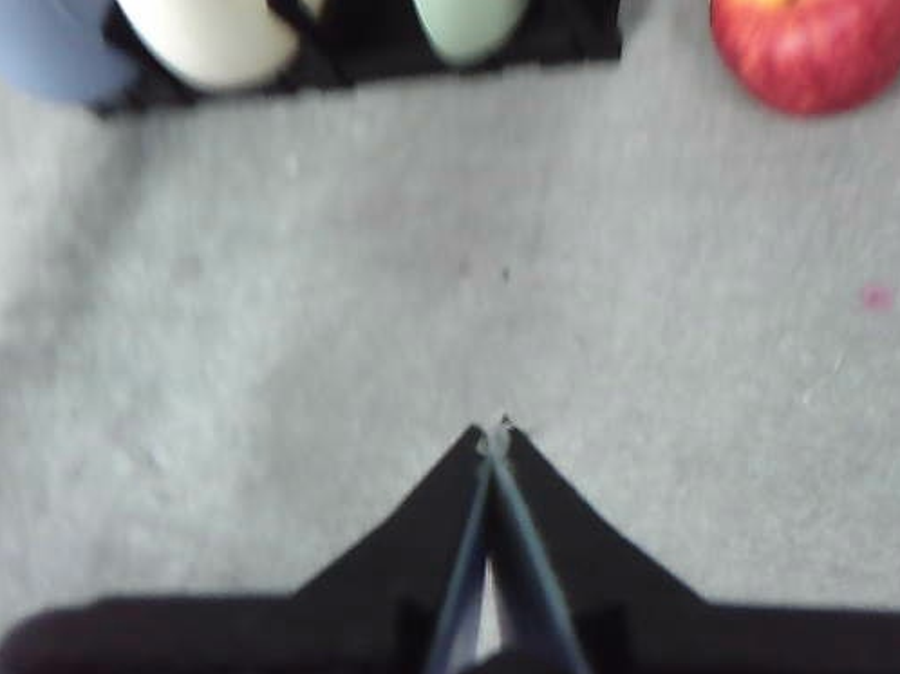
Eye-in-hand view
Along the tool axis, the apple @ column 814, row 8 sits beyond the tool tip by 19 centimeters.
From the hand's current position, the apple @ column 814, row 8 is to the right.
